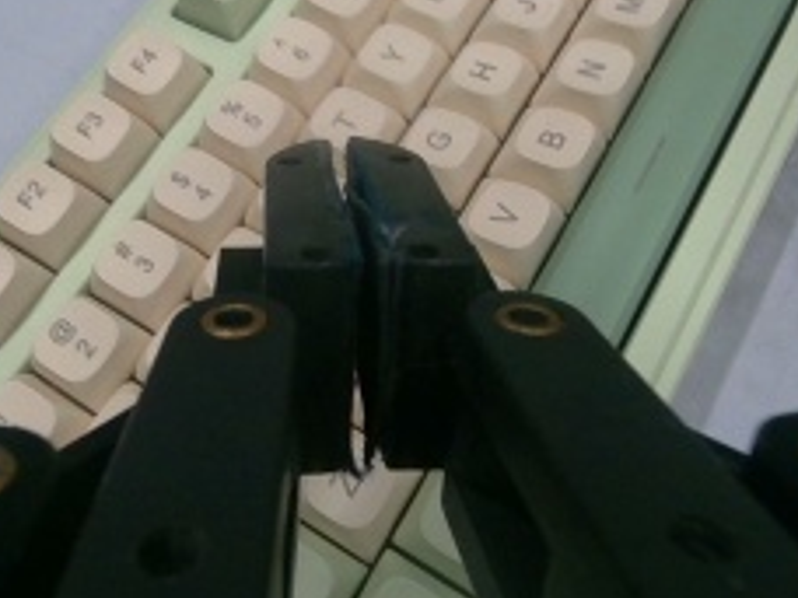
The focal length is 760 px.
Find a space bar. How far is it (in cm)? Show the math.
Pixel: (610, 253)
Endpoints: (632, 115), (711, 159)
Size in pixels = √((711 - 632)² + (159 - 115)²) = 90 px
True size ≈ 1.7 cm
Depth = focal length × true size / size in pixels = 760 × 1.7 / 90 = 14.4 cm
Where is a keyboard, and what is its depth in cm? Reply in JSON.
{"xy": [547, 8], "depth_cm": 16.0}
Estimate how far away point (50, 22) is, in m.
0.233
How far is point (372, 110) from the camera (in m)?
0.156
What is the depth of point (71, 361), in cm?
14.0
